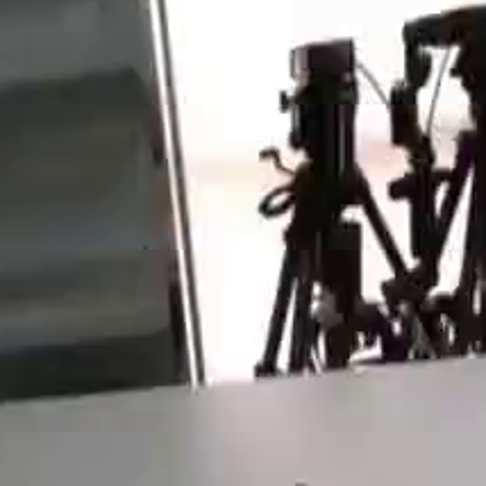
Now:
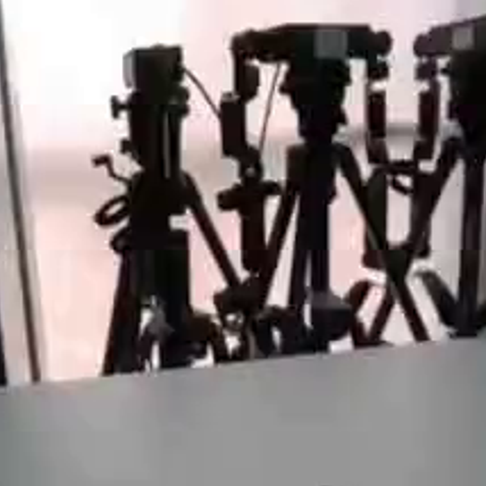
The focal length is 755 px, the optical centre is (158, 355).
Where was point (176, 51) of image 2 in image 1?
[348, 44]
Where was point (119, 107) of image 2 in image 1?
[287, 102]
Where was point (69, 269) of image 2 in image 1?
[231, 259]
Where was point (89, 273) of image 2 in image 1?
[251, 263]
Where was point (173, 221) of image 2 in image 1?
[346, 213]
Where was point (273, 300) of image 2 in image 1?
[442, 287]
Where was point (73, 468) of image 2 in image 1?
[306, 462]
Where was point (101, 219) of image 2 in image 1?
[264, 209]
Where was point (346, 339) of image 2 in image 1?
out of view
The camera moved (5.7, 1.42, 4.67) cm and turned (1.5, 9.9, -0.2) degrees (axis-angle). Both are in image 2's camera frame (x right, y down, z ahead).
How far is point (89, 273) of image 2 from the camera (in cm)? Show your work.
Match in image 1: (251, 263)
Lens distortion: small
With the camera's turn undone = (251, 263) rotated by (-1.5, -9.9, 0.2) degrees = (120, 284)
Shift in x = 120 - 89 = 31 px
Pixels from centre = 120 - 158 = -38 px
Depth = (focal length × move right - pixels from centre × move ahead) / shift = (755 × 5.7 - (-38) × 4.67) / 31 = (4303.5 - (-177.46)) / 31 = 4480.96 / 31 = 144.5 cm
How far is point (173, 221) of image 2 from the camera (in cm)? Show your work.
Match in image 1: (346, 213)
Lens distortion: small
With the camera's turn undone = (346, 213) rotated by (-1.5, -9.9, 0.2) degrees = (212, 237)
Shift in x = 212 - 173 = 39 px
Pixels from centre = 212 - 158 = 54 px
Depth = (focal length × move right - pixels from centre × move ahead) / shift = (755 × 5.7 - 54 × 4.67) / 39 = (4303.5 - 252.18) / 39 = 4051.32 / 39 = 103.9 cm
